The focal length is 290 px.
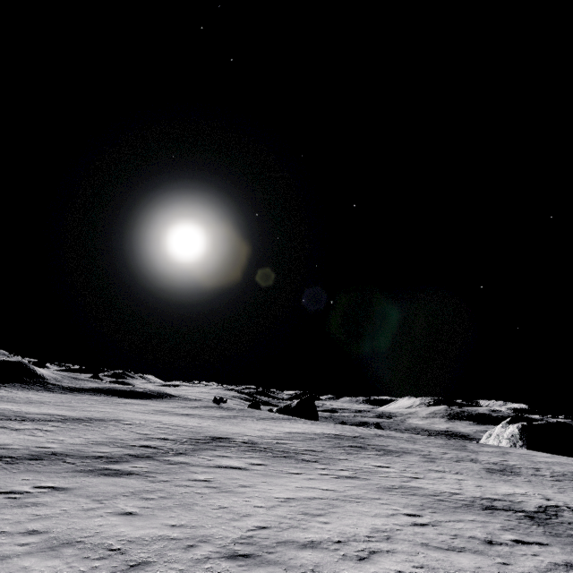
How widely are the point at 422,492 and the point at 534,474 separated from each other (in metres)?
18.1

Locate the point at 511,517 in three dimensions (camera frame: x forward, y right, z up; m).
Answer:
(12.33, 9.69, -9.92)

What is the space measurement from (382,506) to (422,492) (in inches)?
178

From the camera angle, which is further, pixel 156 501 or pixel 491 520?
pixel 491 520

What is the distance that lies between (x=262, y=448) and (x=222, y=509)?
14760 mm

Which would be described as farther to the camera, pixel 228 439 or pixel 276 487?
pixel 228 439

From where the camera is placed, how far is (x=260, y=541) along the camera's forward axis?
25.8ft

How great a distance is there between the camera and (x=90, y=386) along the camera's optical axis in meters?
71.6

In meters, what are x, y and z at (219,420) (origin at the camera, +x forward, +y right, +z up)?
(41.09, -9.57, -19.20)

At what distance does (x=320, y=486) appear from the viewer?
46.6ft

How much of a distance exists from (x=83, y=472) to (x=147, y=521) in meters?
6.77

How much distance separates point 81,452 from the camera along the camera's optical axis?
1630 centimetres

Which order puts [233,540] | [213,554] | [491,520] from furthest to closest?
[491,520] > [233,540] > [213,554]

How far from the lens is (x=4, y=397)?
3969cm

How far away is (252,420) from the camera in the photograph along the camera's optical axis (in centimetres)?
4653

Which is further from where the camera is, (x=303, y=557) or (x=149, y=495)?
(x=149, y=495)

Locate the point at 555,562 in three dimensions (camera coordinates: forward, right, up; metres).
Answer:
(8.37, 7.86, -8.07)

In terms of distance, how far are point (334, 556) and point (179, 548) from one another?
12.9ft

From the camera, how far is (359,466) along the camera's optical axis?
66.4 ft

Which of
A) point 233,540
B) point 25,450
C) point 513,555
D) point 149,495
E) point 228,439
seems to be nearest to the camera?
point 233,540

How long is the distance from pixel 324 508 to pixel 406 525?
9.57 ft

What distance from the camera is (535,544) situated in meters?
9.55

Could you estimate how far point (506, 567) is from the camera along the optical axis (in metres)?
7.77
